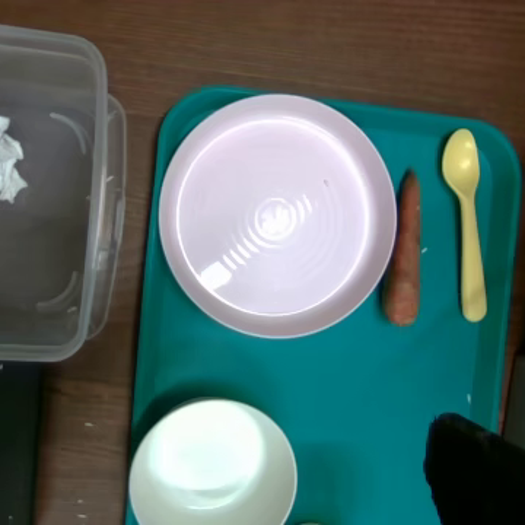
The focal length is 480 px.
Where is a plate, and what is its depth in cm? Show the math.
Location: (277, 201)
Edge pixels: (277, 95), (277, 337)
Size in the image = 337 − 95 = 242 px
Real size ≈ 18.8 cm
Depth = focal length × real size ÷ size in the image = 480 × 18.8 ÷ 242 = 37.3 cm
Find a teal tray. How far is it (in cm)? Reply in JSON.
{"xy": [355, 384], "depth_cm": 39.2}
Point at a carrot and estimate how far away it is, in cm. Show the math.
Location: (403, 283)
Edge pixels: (401, 325), (404, 177)
Size in the image = √((404 − 401)² + (325 − 177)²) = 148 px
Real size ≈ 12.2 cm
Depth = focal length × real size ÷ size in the image = 480 × 12.2 ÷ 148 = 39.6 cm
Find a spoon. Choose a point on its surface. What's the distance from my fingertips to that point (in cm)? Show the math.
Where the fingertips would meet: at (197, 431), depth ≈ 9.5 cm
Spoon: at (458, 161), depth ≈ 38.7 cm
Forward = object depth − fingertip depth = 38.7 − 9.5 = 29.2 cm
Right of the fingertips ≈ 21.1 cm
Down from the fingertips ≈ -11.8 cm
Total distance = √(forward² + right² + down²) = √(29.2² + 21.1² + (-11.8)²) = 37.9 cm
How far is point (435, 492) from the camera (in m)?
0.094
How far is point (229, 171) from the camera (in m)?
0.375
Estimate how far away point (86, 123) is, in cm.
36.2
